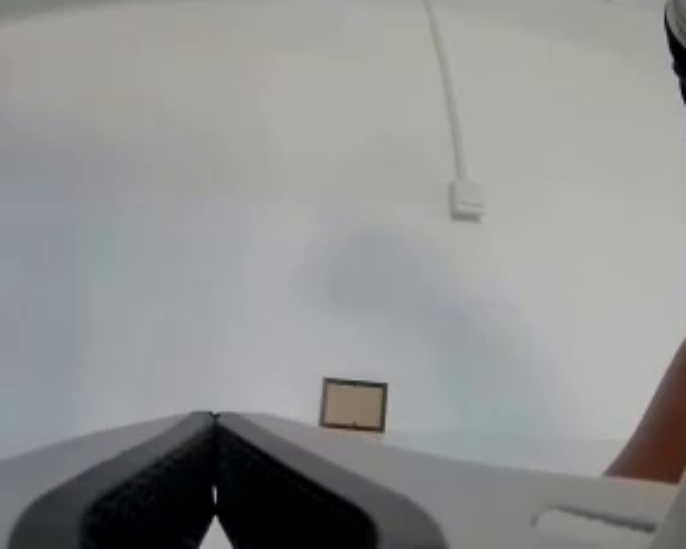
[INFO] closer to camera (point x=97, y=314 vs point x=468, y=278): Point x=97, y=314
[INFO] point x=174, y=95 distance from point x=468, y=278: 107.3 cm
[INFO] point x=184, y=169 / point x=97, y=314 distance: 50.2 cm
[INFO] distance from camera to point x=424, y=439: 95.3 cm
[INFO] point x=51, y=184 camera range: 87.8 cm
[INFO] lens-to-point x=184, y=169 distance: 97.1 cm
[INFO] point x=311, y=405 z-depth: 91.7 cm
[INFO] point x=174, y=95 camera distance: 101.3 cm
